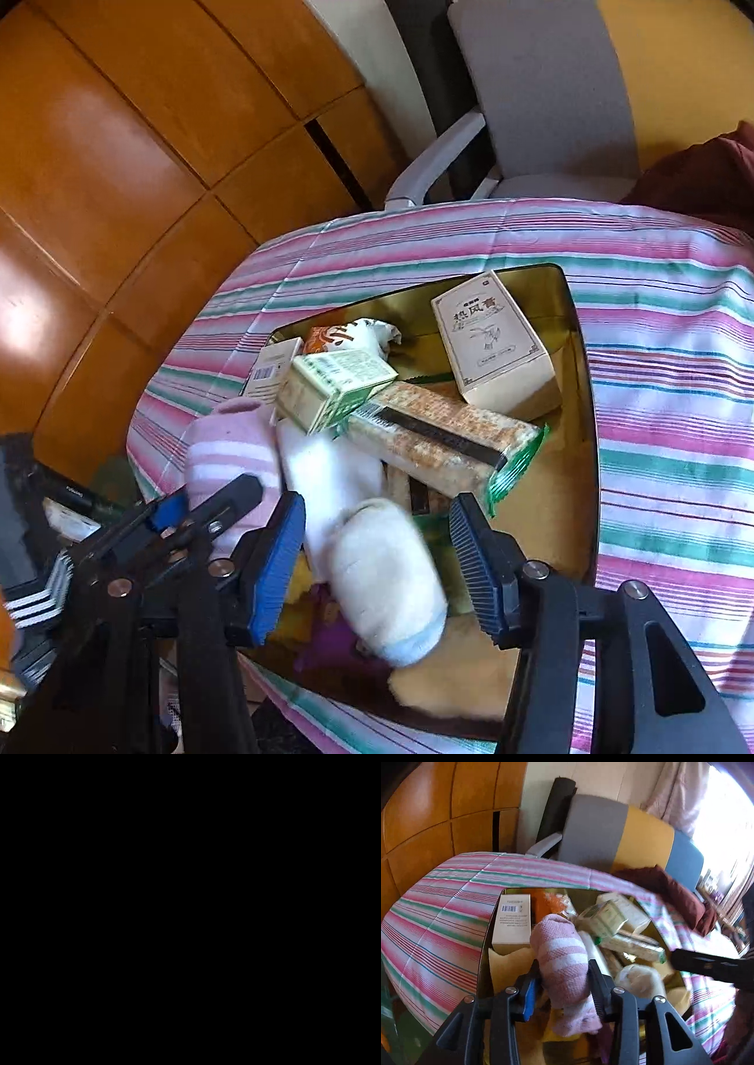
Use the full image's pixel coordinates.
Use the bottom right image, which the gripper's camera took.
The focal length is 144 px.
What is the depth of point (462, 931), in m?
0.207
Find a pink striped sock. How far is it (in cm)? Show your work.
Position in the image: (561, 955)
Edges: (542, 981), (588, 970)
Size in the image = √((588 − 542)² + (981 − 970)²) = 47 px
Real size ≈ 3.4 cm
Distance from the camera = focal length × real size ÷ size in the image = 144 × 3.4 ÷ 47 = 10.4 cm
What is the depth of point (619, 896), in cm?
26.1
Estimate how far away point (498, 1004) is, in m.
0.062
